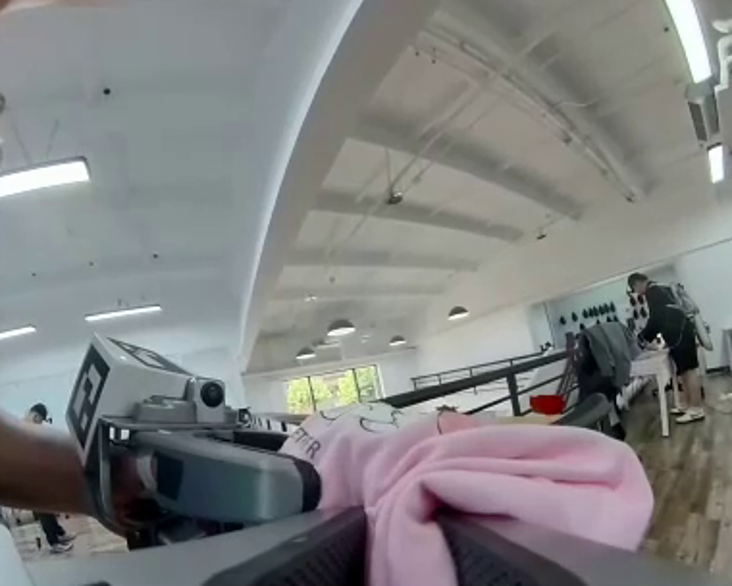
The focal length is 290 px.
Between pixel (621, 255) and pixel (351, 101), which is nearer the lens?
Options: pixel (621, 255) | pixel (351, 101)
pixel (351, 101)
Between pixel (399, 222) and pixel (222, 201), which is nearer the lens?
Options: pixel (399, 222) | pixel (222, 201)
pixel (222, 201)
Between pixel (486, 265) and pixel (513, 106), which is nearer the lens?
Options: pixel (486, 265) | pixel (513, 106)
pixel (513, 106)
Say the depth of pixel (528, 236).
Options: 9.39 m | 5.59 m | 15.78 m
5.59 m
